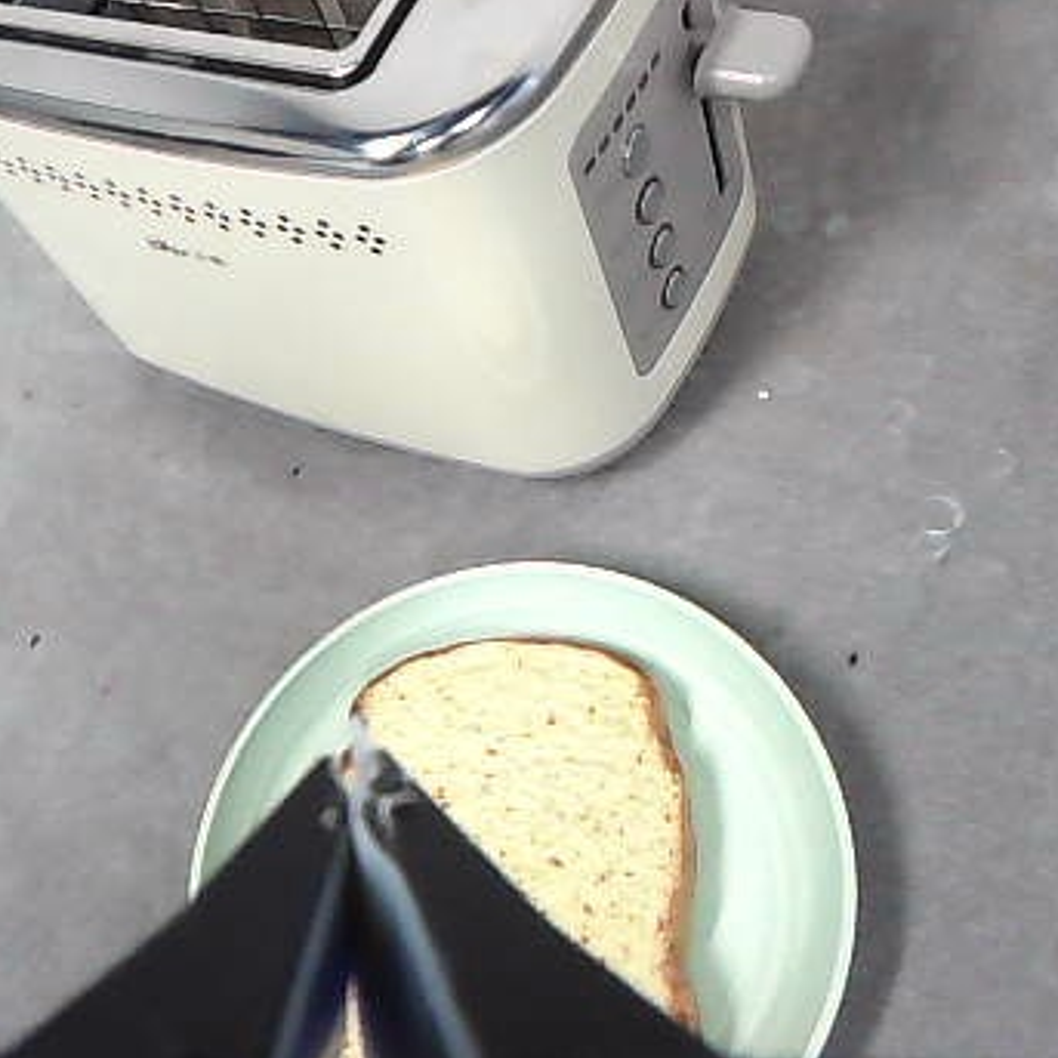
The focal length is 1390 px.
1. Judging by the image, how wide do you think the grey lever seen at (754, 57) is?
That'd be about 2.8 cm.
